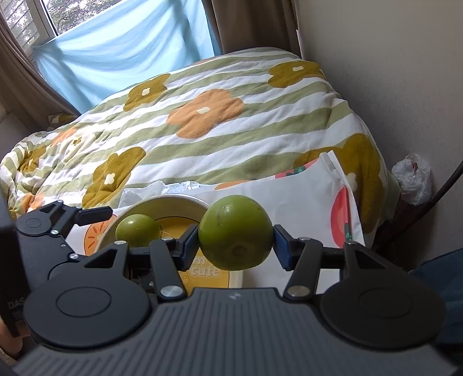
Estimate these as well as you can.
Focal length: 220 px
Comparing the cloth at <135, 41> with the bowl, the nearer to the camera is the bowl.
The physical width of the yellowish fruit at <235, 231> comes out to 4.5cm.
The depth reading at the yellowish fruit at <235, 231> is 11.7cm.
